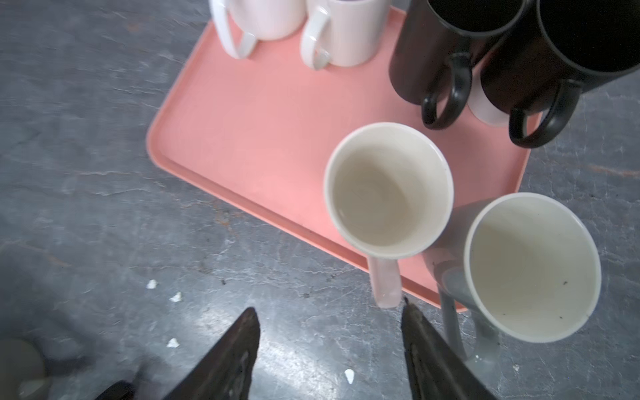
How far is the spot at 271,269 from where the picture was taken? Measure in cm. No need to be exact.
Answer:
About 24 cm
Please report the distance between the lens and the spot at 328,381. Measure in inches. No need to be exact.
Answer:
About 9 in
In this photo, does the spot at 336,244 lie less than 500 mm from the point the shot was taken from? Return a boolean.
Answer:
True
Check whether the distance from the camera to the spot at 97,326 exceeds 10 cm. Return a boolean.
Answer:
True
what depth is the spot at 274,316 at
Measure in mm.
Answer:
About 230 mm
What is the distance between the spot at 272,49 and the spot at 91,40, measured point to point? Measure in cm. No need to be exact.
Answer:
About 23 cm
